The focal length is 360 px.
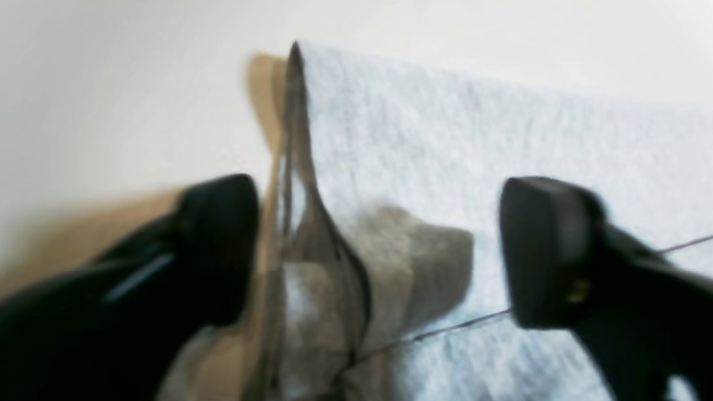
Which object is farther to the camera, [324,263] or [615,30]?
[615,30]

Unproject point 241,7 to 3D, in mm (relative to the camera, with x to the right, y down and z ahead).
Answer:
(-37, -62, 123)

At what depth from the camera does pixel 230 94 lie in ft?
0.394

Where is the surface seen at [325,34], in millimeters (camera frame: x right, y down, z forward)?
(-11, -58, 131)

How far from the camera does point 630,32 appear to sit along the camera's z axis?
17.3cm

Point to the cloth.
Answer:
(519, 140)

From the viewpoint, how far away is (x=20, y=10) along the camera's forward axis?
10.6 cm

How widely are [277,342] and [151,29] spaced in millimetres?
101

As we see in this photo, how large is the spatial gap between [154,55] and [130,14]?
1.3 centimetres

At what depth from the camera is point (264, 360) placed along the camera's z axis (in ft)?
0.357

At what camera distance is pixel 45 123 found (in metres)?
0.105

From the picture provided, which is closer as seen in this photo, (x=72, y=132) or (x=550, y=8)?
(x=72, y=132)

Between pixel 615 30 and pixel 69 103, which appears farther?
pixel 615 30

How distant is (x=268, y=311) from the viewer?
0.110m

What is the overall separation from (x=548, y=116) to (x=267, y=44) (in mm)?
121

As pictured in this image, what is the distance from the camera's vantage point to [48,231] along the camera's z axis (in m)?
0.102

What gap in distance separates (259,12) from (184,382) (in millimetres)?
118

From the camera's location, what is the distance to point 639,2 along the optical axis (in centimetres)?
17.7
